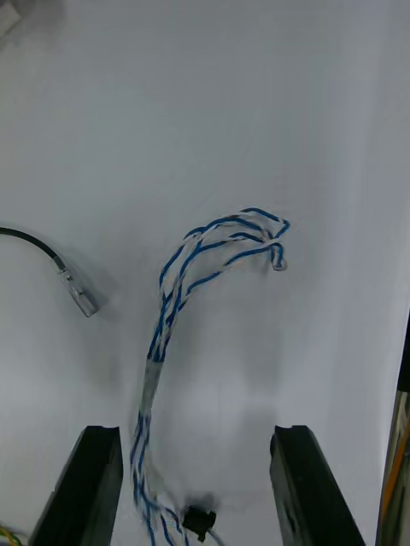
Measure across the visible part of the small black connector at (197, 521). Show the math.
Physical size: about 1.2 cm
Endpoints: (184, 515), (211, 528)
Size in pixels = sqrt((211 - 184)^2 + (528 - 515)^2) = 30 px
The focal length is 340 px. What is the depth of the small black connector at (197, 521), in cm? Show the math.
Distance = focal length * physical size / size in pixels = 340 * 1.2 / 30 = 13.6 cm
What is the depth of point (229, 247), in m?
0.110
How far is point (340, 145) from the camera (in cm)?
10.3
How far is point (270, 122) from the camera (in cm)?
10.2
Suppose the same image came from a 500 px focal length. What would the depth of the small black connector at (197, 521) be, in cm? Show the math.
Distance = focal length * physical size / size in pixels = 500 * 1.2 / 30 = 20.0 cm
